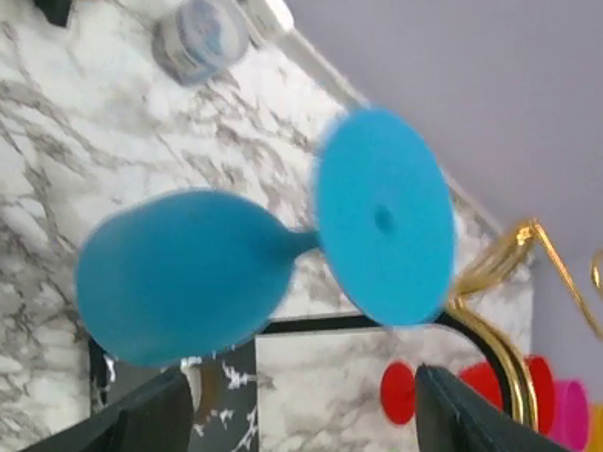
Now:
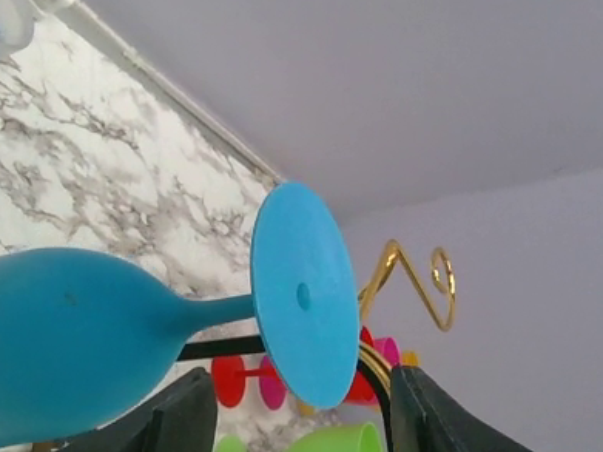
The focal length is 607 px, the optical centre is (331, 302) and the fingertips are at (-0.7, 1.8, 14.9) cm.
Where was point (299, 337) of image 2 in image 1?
[375, 262]
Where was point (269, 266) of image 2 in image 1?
[345, 179]
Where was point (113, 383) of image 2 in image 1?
[223, 301]
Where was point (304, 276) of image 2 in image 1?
[388, 201]
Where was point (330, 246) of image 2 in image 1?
[428, 180]
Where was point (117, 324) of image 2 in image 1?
[231, 248]
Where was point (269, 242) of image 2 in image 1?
[347, 158]
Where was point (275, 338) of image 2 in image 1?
[340, 258]
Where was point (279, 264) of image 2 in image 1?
[358, 182]
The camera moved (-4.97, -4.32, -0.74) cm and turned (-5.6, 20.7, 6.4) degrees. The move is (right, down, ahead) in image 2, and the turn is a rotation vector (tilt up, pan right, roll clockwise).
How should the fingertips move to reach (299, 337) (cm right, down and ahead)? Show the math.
Same point in image 1: (375, 262)
Lens distortion: small
Corrected for the turn = (375, 262) rotated by (5.6, -20.7, -6.4) degrees = (141, 206)
Shift in x = 141 - 299 = -158 px
Pixels from centre = 141 - 331 = -190 px
Depth = (focal length · move right - pixels from centre · move ahead) / shift = (607 · (-4.97) - (-190) · (-0.74)) / (-158) = (-3016.79 - 140.6) / (-158) = -3157.39 / (-158) = 20.0 cm
Right of the camera = (x - centre x) · depth / focal length = (299 - 331) · 20.0 / 607 = -1.1 cm
Down from the camera = (y - centre y) · depth / focal length = (337 - 302) · 20.0 / 607 = 1.2 cm
Offset = (right, down, depth) - fingertips = (-1.1, 1.2, 20.0) - (-0.7, 1.8, 14.9) = (-0.4, -0.6, 5.1) cm
Between the fingers? no
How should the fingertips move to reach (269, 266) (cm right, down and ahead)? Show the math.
Same point in image 1: (345, 179)
Lens distortion: small
Corrected for the turn = (345, 179) rotated by (5.6, -20.7, -6.4) degrees = (96, 117)
Shift in x = 96 - 269 = -173 px
Pixels from centre = 96 - 331 = -235 px
Depth = (focal length · move right - pixels from centre · move ahead) / shift = (607 · (-4.97) - (-235) · (-0.74)) / (-173) = (-3016.79 - 173.9) / (-173) = -3190.69 / (-173) = 18.4 cm
Right of the camera = (x - centre x) · depth / focal length = (269 - 331) · 18.4 / 607 = -1.9 cm
Down from the camera = (y - centre y) · depth / focal length = (266 - 302) · 18.4 / 607 = -1.1 cm
Offset = (right, down, depth) - fingertips = (-1.9, -1.1, 18.4) - (-0.7, 1.8, 14.9) = (-1.2, -2.9, 3.5) cm
Between the fingers? no
